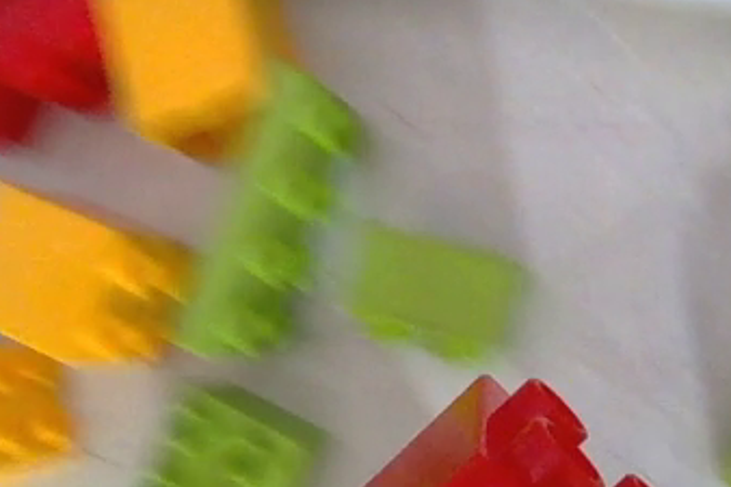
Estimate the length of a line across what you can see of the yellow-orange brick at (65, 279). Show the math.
Physical size: about 3.2 cm
Edges: (40, 352), (88, 217)
Apparent size = sqrt((88 - 40)^2 + (352 - 217)^2) = 143 px
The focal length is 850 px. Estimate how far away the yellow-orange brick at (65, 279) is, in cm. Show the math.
Depth = focal length * physical size / apparent size = 850 * 3.2 / 143 = 19.0 cm
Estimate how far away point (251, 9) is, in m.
0.188
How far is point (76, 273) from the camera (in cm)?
18.5
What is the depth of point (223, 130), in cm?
19.7
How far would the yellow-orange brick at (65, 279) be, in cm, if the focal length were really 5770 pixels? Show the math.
Depth = focal length * physical size / apparent size = 5770 * 3.2 / 143 = 129.1 cm
